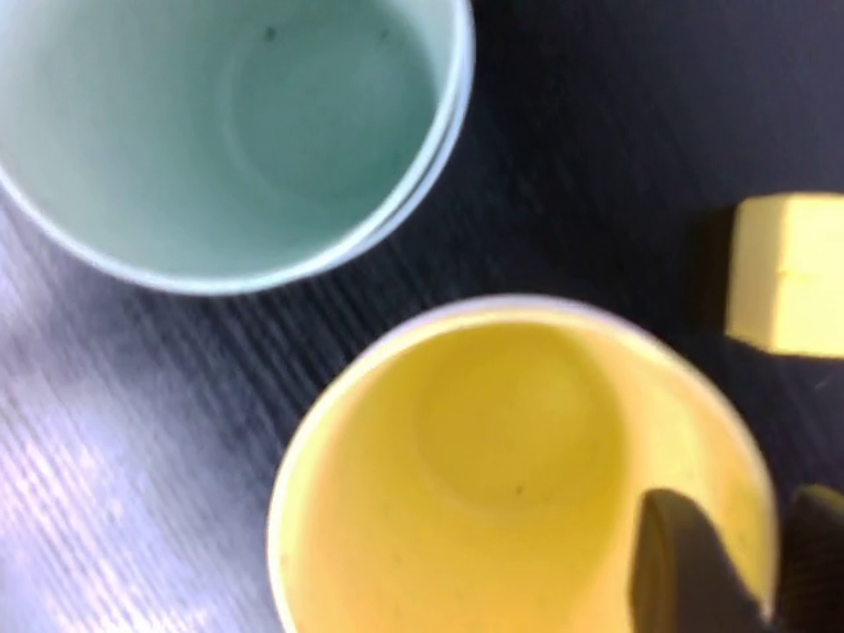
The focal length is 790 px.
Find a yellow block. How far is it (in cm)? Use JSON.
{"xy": [798, 240], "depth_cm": 18.8}
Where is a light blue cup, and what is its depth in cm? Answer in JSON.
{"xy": [235, 111], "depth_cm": 21.5}
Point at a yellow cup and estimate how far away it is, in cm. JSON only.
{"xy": [462, 484], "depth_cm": 21.8}
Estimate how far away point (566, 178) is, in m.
0.214
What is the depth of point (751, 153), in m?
0.209
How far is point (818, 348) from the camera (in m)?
0.188
